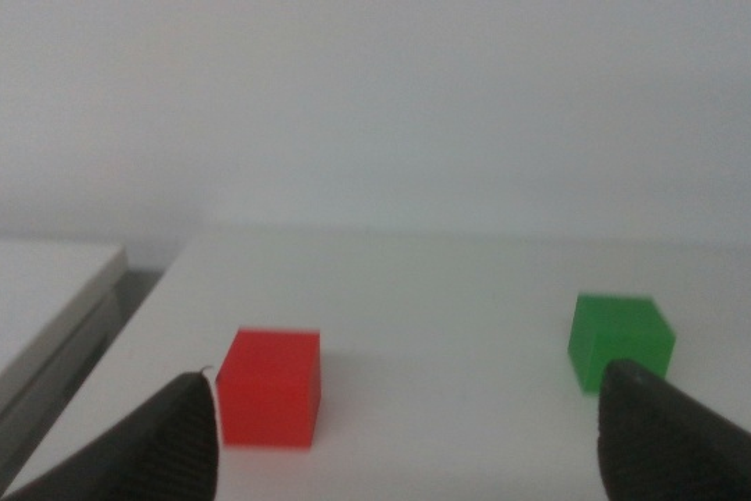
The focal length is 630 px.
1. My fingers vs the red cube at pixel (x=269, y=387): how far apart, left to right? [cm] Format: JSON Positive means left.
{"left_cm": 6.8}
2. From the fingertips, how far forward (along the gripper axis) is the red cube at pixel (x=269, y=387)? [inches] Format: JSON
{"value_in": 7.5}
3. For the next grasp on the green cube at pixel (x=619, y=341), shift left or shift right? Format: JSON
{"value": "right"}
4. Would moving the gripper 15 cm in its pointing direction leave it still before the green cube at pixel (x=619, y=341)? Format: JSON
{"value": true}
